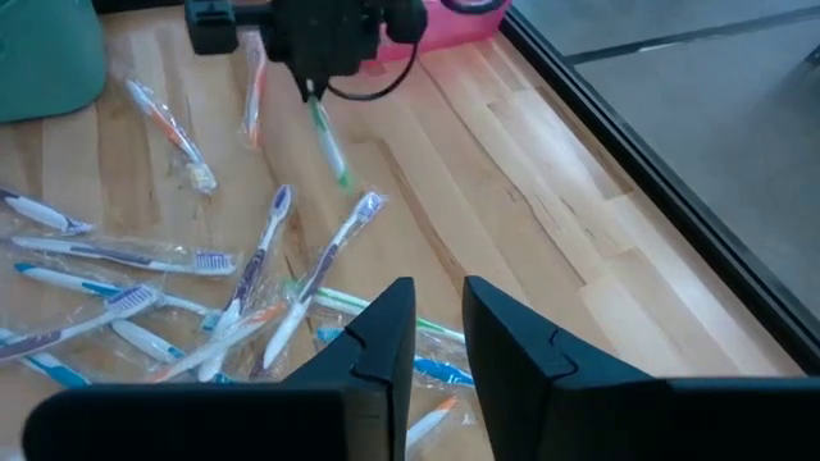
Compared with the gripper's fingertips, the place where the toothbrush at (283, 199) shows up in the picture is higher.
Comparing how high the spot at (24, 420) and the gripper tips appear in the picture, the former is lower.
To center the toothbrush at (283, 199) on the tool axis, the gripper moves 0.121 m to the left and 0.051 m down.
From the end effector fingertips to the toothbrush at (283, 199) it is 0.289 m.
